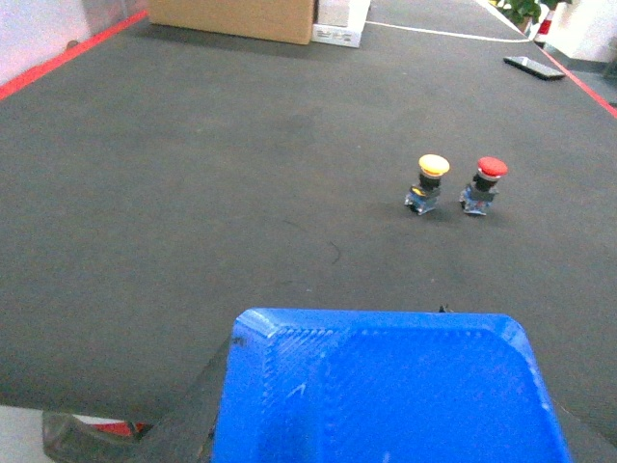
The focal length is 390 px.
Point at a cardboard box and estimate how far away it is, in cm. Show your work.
Pixel: (271, 19)
Edge pixels: (150, 22), (312, 22)
Span in pixels = 312 - 150 = 162 px
Physical span ~ 46.8 cm
Distance = focal length * physical span / span in pixels = 390 * 46.8 / 162 = 112.7 cm
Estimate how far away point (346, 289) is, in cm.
45.1
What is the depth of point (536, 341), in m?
0.423
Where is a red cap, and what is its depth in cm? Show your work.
Pixel: (492, 166)
Edge pixels: (478, 166), (506, 166)
Span in pixels = 506 - 478 = 28 px
Physical span ~ 3.9 cm
Distance = focal length * physical span / span in pixels = 390 * 3.9 / 28 = 54.3 cm
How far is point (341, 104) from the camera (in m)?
0.838
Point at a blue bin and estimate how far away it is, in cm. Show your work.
Pixel: (326, 386)
Edge pixels: (224, 385), (544, 385)
Span in pixels = 544 - 224 = 320 px
Physical span ~ 5.4 cm
Distance = focal length * physical span / span in pixels = 390 * 5.4 / 320 = 6.6 cm
